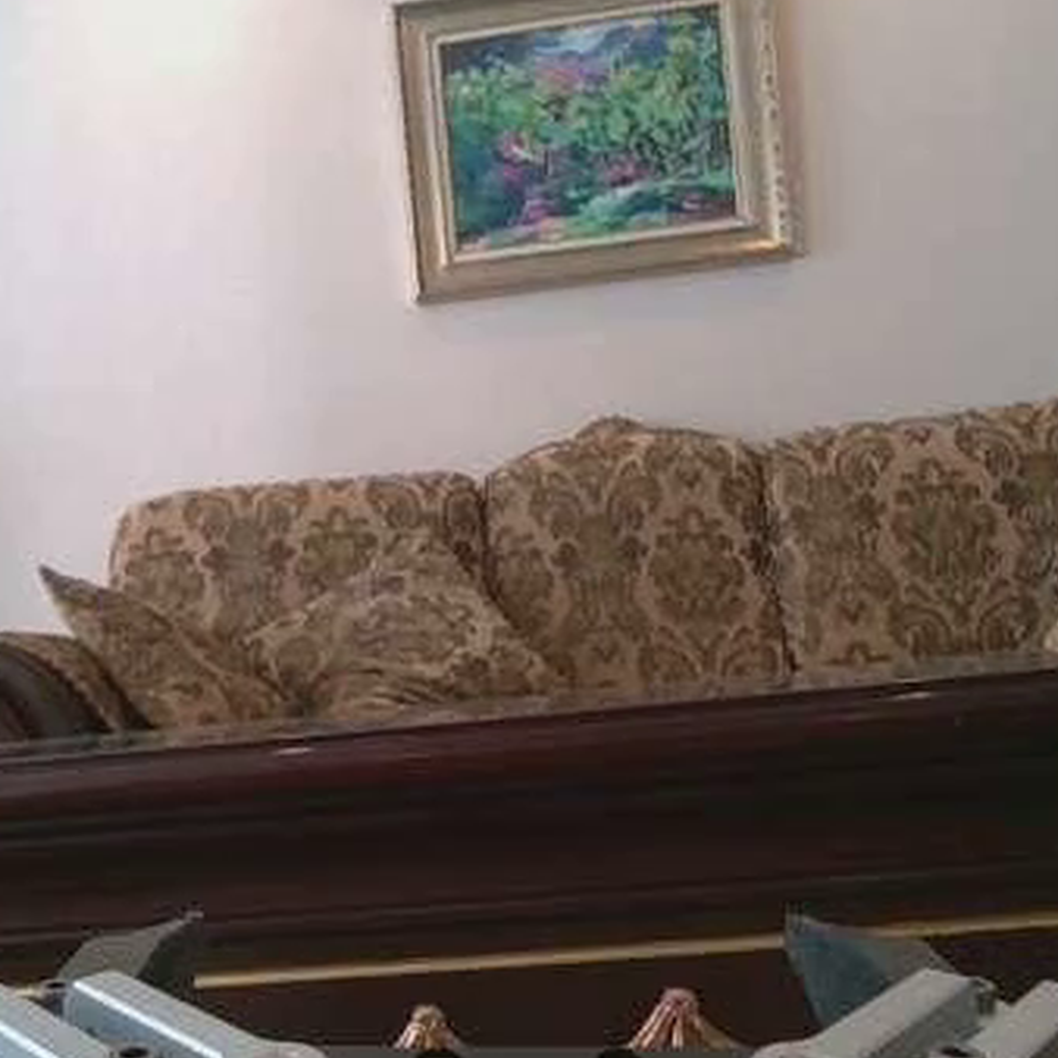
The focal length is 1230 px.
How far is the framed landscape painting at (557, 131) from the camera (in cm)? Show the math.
Physical size: about 76.5 cm
Edge pixels: (409, 150), (778, 103)
Size in the image = sqrt((778 - 409)^2 + (150 - 103)^2) = 372 px
Depth = focal length * physical size / size in the image = 1230 * 76.5 / 372 = 252.9 cm
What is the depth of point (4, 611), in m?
2.613
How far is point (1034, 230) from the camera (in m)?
2.438
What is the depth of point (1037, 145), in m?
2.439
